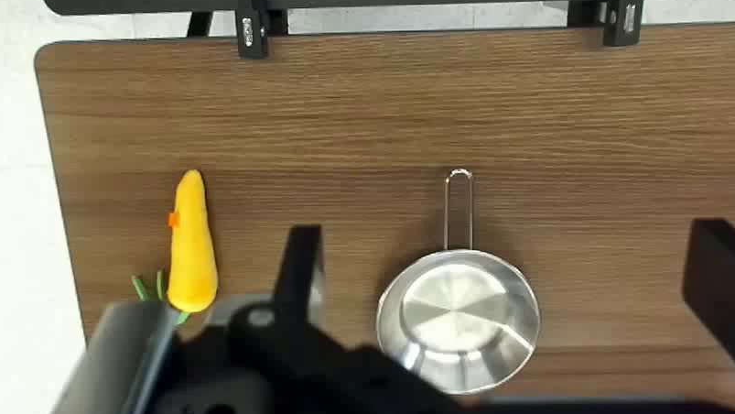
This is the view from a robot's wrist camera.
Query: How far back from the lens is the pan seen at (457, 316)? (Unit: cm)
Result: 58.0 centimetres.
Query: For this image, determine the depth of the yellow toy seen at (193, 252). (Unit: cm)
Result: 52.3 centimetres.
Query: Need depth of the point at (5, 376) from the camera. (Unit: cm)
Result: 150.7 centimetres.
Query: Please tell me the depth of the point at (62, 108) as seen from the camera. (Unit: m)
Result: 0.532 metres.
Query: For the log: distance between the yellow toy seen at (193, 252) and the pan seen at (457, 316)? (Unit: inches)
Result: 8.9 inches.
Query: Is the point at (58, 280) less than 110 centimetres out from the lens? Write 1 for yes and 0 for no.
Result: 0
